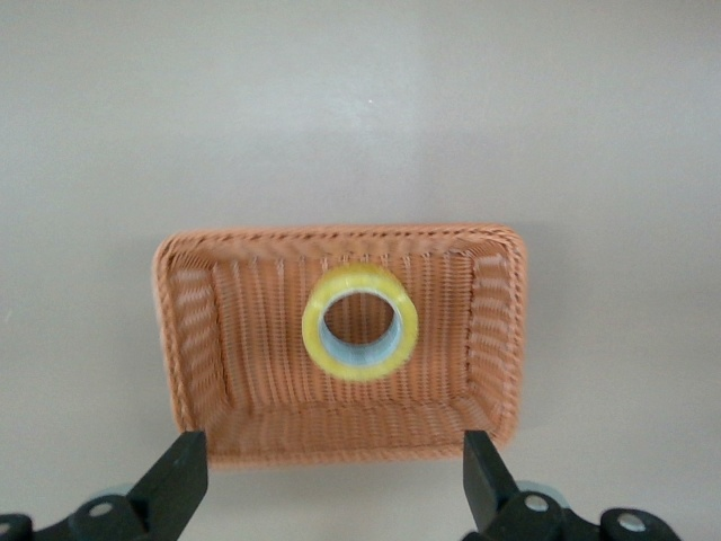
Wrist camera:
Prompt: If the brown wicker basket at (233, 287) were pushed sideways toward the image's middle, would it go right or left?
a) right
b) left
Response: a) right

Prompt: Pick true or false: the brown wicker basket at (233, 287) would be the shorter one if set beside the tape.
a) false
b) true
Response: a) false

Prompt: Two boxes are each made to snugly fit one item, the brown wicker basket at (233, 287) or the tape. Which box is made for the brown wicker basket at (233, 287), the smaller box or the bigger box?
a) the smaller box
b) the bigger box
Response: b) the bigger box

Prompt: Pulling the brown wicker basket at (233, 287) toward the side edge of the photo it's farthest from: right or left?
a) right
b) left
Response: a) right

